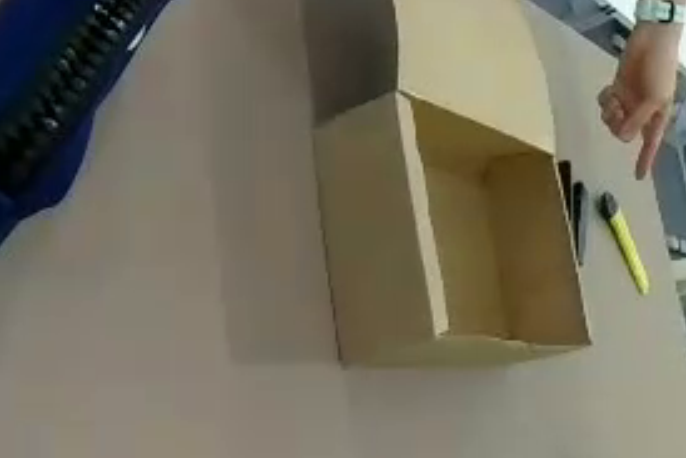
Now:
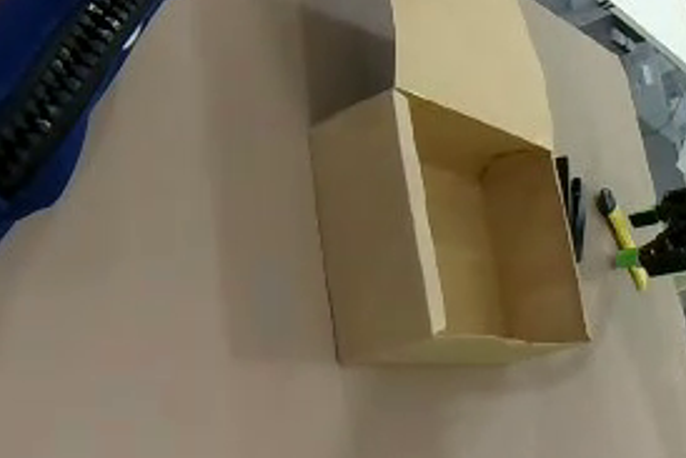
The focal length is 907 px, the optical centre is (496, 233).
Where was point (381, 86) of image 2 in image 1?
[384, 88]
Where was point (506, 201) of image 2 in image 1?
[509, 204]
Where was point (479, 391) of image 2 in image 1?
[481, 394]
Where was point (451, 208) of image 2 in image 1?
[454, 211]
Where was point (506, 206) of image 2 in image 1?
[509, 209]
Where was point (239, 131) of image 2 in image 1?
[242, 133]
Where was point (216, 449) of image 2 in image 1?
[219, 450]
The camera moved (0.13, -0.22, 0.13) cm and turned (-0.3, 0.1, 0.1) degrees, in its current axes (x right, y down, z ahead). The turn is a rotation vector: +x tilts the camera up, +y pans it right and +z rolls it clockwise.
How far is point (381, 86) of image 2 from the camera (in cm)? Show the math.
In image 1: (384, 88)
Lens distortion: small
Corrected for the turn = (384, 88) rotated by (0.3, -0.1, -0.1) degrees = (382, 83)
Parallax in y = 83 − 86 = -3 px, too small to triangulate
Depth ≈ 77.4 cm
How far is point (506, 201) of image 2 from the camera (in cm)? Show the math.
In image 1: (509, 204)
Lens distortion: small
Corrected for the turn = (509, 204) rotated by (0.3, -0.1, -0.1) degrees = (507, 199)
Parallax in y = 199 − 201 = -2 px, too small to triangulate
Depth ≈ 85.8 cm
